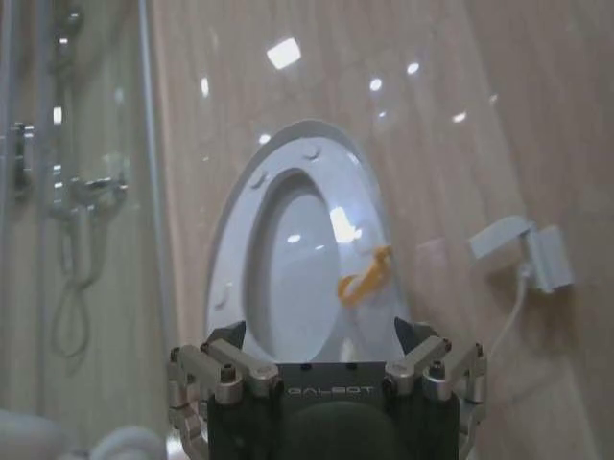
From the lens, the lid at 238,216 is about 67.1 cm away.
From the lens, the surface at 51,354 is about 121.5 cm away.
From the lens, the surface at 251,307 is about 58.9 cm away.
